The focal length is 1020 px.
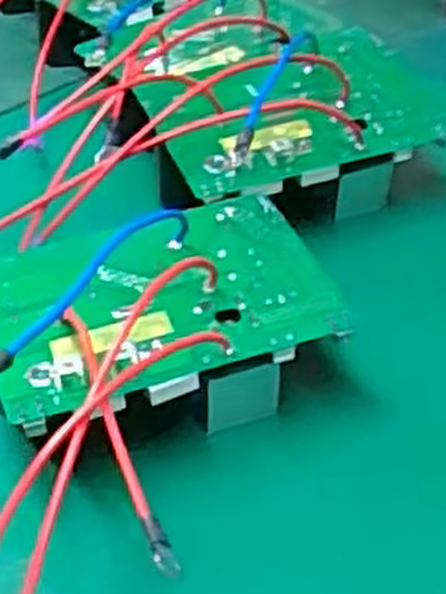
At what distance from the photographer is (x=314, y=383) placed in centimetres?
49.9

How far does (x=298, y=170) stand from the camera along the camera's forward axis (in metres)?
0.561

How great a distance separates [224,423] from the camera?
0.474m

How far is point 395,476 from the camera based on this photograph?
46.8cm

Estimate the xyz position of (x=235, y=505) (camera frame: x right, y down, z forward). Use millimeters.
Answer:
(5, 91, 443)

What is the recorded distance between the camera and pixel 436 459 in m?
0.481

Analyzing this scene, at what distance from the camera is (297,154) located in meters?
0.564

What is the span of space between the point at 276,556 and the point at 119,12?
1.513ft

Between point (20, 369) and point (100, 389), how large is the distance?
0.061m

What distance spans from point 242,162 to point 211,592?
0.245 m

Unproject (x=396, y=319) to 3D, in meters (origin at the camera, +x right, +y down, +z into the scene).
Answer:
(0.091, 0.012, 0.547)

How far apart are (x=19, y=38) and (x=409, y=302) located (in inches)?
16.33

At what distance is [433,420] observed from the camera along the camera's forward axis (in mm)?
500

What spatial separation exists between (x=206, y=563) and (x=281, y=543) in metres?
0.034

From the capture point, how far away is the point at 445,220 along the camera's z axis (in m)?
0.611

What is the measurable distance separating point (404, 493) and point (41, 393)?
170mm

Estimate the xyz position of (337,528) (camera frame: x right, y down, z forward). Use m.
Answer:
(0.049, 0.100, 0.440)

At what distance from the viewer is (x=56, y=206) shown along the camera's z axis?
53.4 cm
